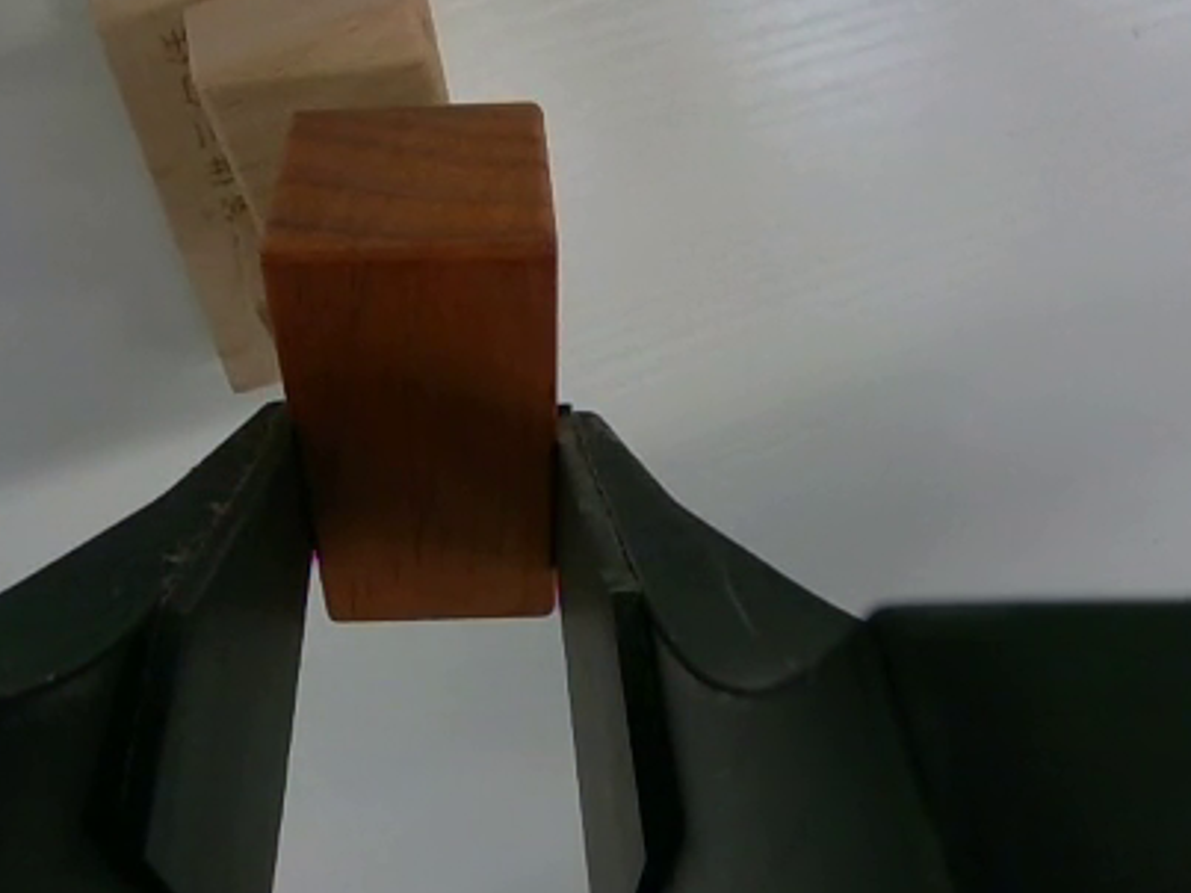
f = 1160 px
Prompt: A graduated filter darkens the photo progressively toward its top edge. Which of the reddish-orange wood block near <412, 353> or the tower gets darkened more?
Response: The tower.

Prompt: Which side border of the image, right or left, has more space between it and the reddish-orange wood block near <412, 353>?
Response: Right.

